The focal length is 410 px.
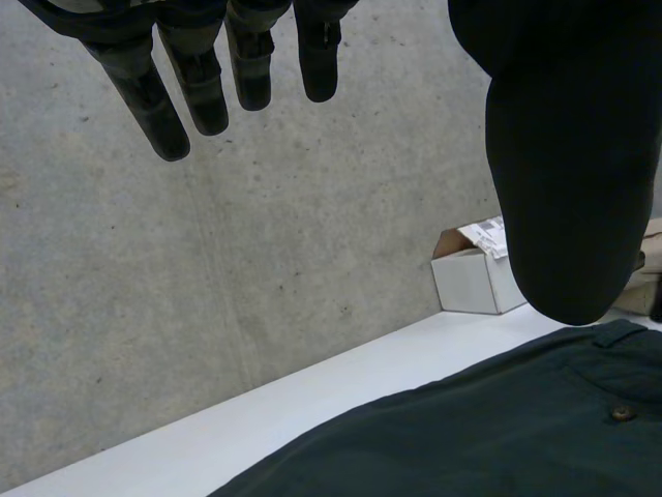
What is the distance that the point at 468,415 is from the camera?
1.013ft

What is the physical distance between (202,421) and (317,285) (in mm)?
298

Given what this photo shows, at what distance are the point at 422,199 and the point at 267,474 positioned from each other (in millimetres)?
695

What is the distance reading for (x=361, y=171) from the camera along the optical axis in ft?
2.696

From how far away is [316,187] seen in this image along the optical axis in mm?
775

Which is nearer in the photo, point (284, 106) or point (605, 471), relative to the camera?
point (605, 471)

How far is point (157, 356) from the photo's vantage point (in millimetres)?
632

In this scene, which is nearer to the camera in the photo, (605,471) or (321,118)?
(605,471)

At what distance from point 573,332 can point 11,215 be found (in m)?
0.715

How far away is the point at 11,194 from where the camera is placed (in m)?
0.569

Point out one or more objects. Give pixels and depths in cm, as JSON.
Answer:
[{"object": "cloth", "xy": [464, 435], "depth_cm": 28.7}, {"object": "box", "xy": [475, 282], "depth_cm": 76.9}]

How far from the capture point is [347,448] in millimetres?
292

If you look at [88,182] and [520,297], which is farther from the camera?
[520,297]

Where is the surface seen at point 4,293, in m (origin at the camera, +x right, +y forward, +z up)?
(-0.453, 0.556, -0.057)

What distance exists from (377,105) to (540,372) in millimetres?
660

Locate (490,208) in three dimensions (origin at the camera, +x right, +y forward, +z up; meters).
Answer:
(0.380, 0.971, 0.104)

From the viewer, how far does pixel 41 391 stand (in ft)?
1.851

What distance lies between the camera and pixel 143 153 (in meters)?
0.649
